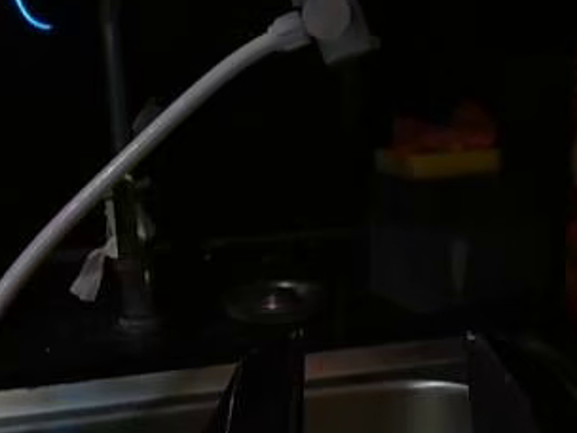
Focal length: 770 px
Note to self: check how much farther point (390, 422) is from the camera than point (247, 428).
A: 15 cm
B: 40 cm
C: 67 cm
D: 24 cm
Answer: B
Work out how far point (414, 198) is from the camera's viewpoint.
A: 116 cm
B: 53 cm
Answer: B
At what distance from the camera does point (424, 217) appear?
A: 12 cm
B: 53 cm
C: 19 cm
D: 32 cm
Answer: B
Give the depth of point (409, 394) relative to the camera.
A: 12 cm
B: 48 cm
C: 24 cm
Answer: B
